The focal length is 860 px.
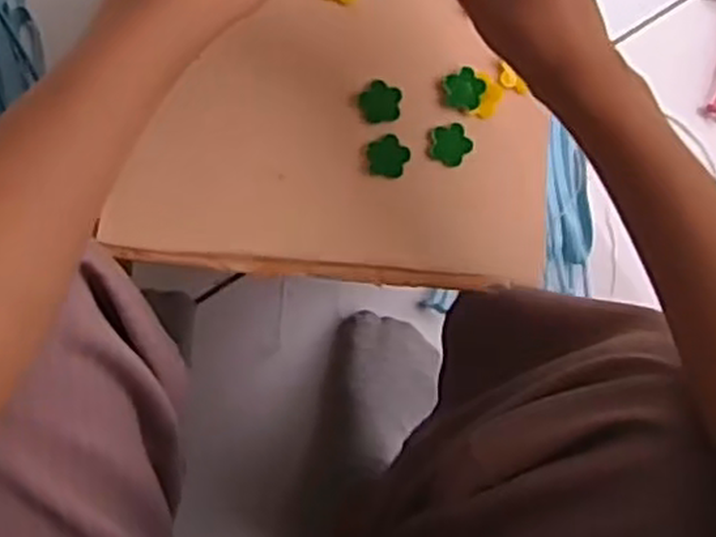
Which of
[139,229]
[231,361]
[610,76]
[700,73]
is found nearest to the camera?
[610,76]

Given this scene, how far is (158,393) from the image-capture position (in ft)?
1.246

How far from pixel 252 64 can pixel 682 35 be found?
1.566 feet

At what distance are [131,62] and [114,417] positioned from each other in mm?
148

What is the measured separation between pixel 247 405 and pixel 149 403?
0.304m

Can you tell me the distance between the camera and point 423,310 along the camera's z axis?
70.8cm

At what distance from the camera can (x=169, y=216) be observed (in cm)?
44.0

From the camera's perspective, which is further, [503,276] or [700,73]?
[700,73]

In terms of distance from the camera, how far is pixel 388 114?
0.463m

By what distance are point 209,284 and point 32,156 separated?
1.288ft

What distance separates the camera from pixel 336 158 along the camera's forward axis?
1.502ft

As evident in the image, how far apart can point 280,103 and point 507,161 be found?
12.6cm

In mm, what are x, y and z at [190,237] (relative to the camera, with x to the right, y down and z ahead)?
(-86, -16, 443)

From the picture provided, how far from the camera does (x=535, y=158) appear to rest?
0.472 metres

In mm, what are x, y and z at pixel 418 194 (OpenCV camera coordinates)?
(33, -40, 465)

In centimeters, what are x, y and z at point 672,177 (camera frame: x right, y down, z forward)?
(12.4, -3.6, 34.2)

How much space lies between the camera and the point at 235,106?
0.446m

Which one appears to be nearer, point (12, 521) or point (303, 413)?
point (12, 521)

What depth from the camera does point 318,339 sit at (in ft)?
2.269

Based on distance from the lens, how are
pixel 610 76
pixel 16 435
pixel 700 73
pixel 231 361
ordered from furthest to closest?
pixel 700 73, pixel 231 361, pixel 610 76, pixel 16 435

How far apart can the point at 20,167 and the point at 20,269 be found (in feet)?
0.109

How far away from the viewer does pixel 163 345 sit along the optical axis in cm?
39.2
